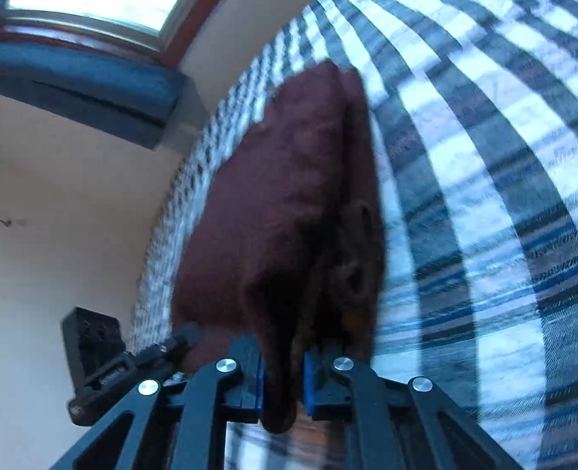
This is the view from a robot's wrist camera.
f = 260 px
depth order point 157,375 vs point 137,343 - farther: point 137,343
depth order point 349,174 vs point 186,141 - farther: point 186,141
depth order point 446,289 vs point 86,233 - farther: point 86,233
point 340,461 camera depth (m): 0.085
direct distance point 349,174–point 157,375 (m): 0.194
point 186,141 to point 86,233 straight line (m): 0.709
